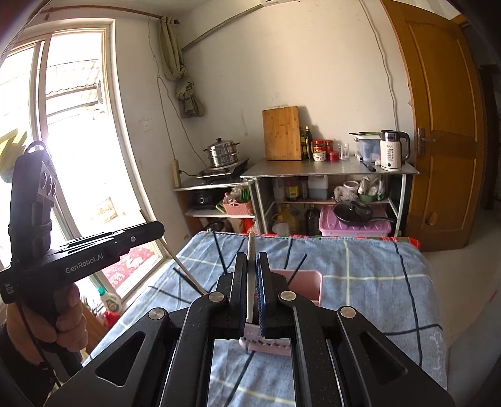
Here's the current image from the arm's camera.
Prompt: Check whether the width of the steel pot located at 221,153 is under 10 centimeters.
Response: No.

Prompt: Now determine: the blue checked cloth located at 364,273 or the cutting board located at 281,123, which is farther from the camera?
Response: cutting board

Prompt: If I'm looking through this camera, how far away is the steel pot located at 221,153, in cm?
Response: 143.9

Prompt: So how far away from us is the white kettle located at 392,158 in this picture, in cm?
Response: 87.4

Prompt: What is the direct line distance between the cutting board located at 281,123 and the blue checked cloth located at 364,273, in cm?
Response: 133.7

